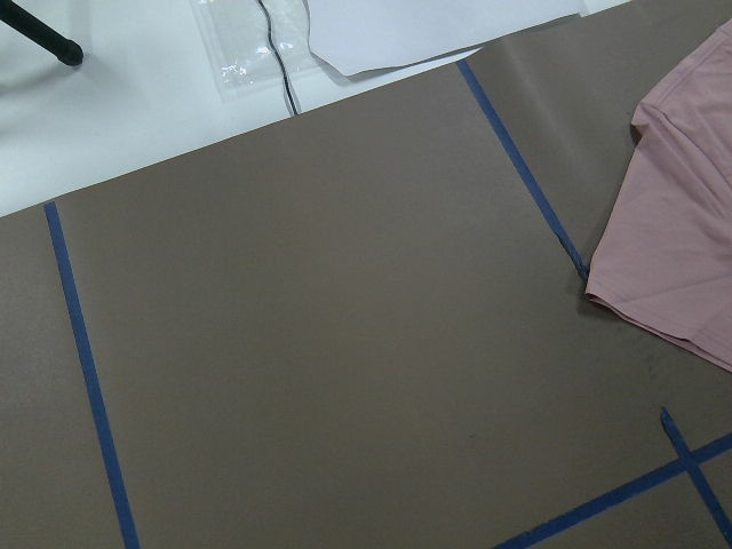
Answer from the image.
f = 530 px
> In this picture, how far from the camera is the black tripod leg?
602 mm
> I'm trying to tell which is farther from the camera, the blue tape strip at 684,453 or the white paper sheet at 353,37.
the white paper sheet
